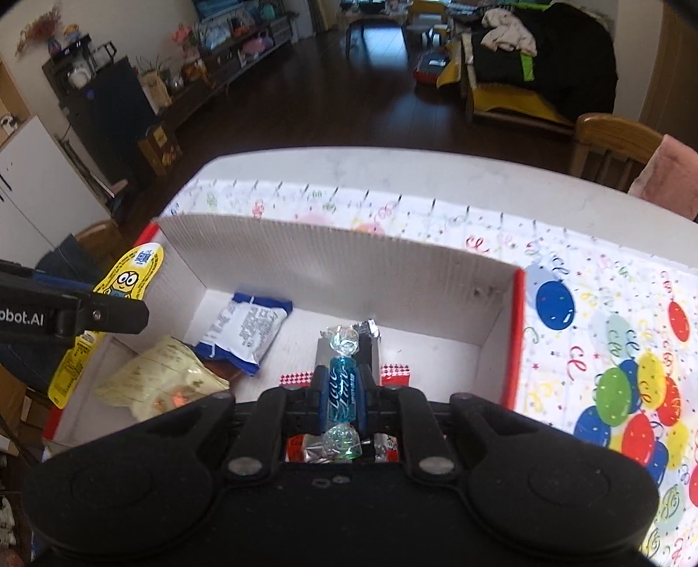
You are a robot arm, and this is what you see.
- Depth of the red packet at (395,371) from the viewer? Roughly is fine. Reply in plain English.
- The distance from the camera to the red packet at (395,371) is 0.24 meters.
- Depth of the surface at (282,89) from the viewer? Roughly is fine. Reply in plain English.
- The distance from the camera to the surface at (282,89) is 2.31 meters.
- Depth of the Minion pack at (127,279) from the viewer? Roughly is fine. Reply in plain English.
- The distance from the camera to the Minion pack at (127,279) is 0.17 meters.
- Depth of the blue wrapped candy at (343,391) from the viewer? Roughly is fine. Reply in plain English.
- The distance from the camera to the blue wrapped candy at (343,391) is 0.13 meters.
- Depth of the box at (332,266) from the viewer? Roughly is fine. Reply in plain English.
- The distance from the camera to the box at (332,266) is 0.22 meters.
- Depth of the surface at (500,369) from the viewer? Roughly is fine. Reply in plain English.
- The distance from the camera to the surface at (500,369) is 0.15 meters.
